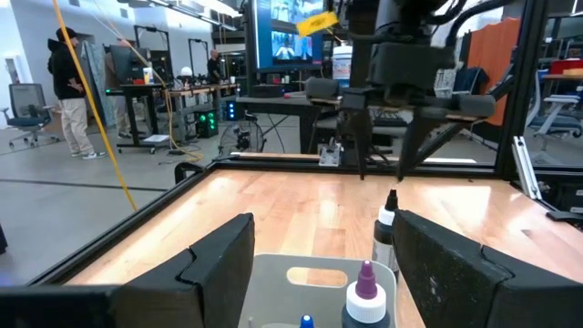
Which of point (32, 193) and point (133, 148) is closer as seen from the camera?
point (32, 193)

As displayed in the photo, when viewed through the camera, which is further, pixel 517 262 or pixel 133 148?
pixel 133 148

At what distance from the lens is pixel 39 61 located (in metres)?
4.64

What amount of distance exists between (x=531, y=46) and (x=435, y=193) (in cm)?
35.8

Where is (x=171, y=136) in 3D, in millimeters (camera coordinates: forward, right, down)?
(4123, -1714, -430)

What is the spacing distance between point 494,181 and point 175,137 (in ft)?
13.99

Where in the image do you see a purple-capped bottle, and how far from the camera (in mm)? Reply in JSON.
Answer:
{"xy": [366, 292], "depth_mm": 202}

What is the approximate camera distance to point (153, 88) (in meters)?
3.62

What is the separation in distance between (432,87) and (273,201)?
0.41 m

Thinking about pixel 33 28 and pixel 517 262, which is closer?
pixel 517 262

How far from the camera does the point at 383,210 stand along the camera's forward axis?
1.113 ft

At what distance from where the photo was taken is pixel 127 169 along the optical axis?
10.971ft

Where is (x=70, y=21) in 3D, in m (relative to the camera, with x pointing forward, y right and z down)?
(4.297, -3.292, -2.144)

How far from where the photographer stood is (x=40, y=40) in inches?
181.55

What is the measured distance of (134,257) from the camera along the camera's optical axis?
414 millimetres

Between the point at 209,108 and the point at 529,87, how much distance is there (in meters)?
4.29

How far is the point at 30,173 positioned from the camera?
3332 mm

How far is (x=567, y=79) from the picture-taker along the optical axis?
3.67 metres
